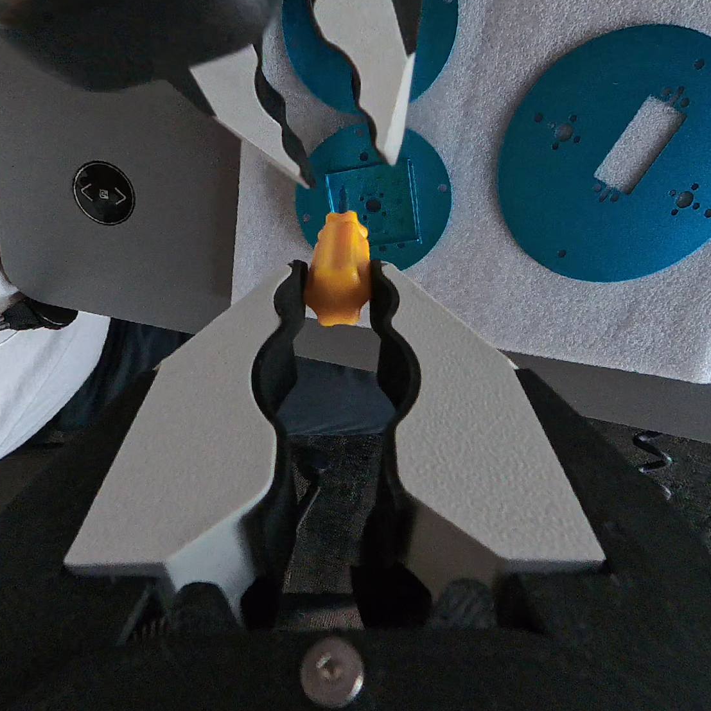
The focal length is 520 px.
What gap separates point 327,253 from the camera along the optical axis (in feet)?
0.452

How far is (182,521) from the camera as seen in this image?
7.0cm

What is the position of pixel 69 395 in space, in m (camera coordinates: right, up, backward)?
(-0.236, -0.030, -0.420)

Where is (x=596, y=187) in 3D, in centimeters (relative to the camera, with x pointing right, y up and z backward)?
(12.0, 8.6, -25.6)

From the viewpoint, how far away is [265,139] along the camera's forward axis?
0.661 ft

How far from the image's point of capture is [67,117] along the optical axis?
0.256 metres

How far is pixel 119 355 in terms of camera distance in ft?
1.510

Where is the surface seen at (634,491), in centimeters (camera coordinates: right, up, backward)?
(3.9, -1.8, -7.6)

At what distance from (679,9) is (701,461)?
1209 millimetres

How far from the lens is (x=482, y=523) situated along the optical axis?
0.071 metres

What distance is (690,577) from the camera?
0.066m

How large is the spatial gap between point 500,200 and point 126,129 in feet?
0.650

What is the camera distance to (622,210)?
0.261 m

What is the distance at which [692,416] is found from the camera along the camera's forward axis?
32.4cm
